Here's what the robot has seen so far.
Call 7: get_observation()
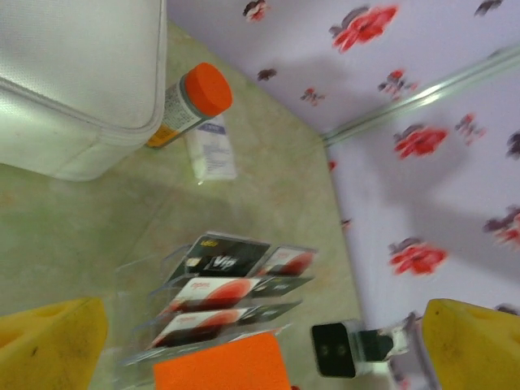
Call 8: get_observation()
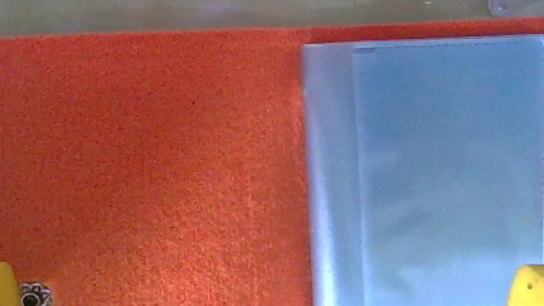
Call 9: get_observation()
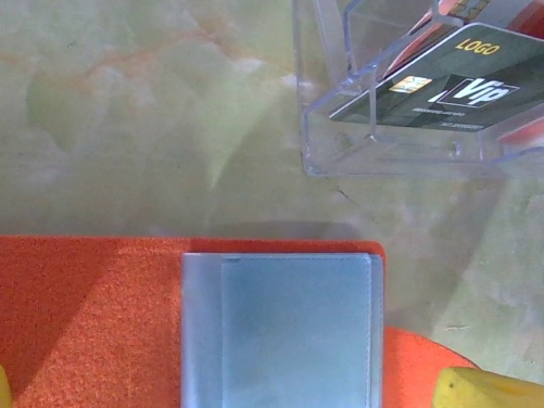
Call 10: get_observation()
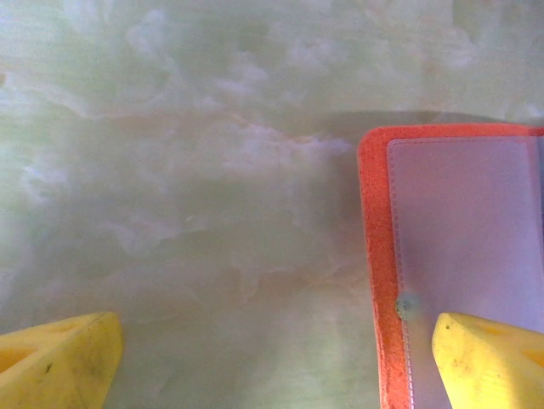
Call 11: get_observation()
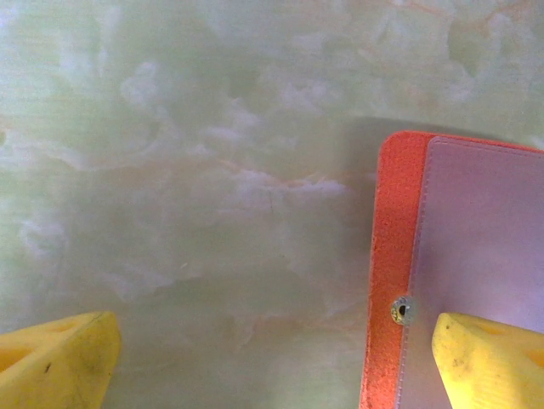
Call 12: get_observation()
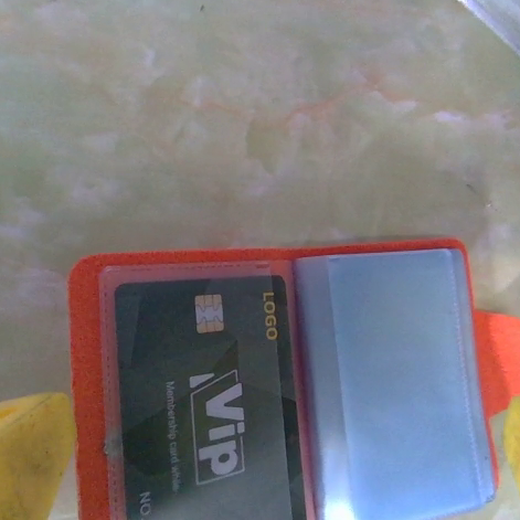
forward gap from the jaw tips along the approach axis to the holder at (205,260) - 0.047 metres.
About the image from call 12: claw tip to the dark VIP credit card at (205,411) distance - 0.041 metres.
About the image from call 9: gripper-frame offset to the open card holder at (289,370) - Right 0.021 metres; down 0.027 metres; forward 0.022 metres.
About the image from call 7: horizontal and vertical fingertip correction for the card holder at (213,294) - Left 0.044 metres; down 0.139 metres.
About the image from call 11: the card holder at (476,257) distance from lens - 0.108 metres.
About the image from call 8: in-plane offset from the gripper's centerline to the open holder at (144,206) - Left 0.025 metres; up 0.003 metres.
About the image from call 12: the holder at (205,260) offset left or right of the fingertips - Left 0.026 metres.
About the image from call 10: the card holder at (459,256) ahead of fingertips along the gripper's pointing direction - 0.021 metres.
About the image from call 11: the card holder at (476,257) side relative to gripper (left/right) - Right.
